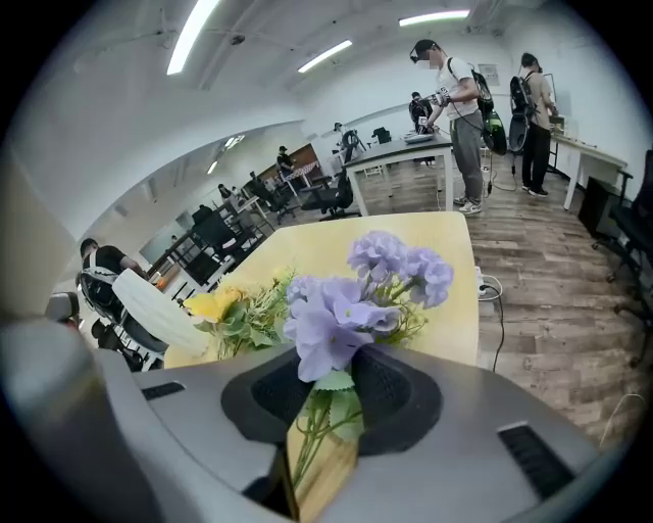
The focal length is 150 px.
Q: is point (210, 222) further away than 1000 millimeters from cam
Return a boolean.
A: True
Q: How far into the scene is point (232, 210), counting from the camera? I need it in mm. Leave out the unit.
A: 2769
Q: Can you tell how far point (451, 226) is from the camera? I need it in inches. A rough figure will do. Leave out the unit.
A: 10
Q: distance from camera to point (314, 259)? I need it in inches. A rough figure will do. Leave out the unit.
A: 14
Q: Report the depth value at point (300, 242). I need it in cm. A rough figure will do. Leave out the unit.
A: 44
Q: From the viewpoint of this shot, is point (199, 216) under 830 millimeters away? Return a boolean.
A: False
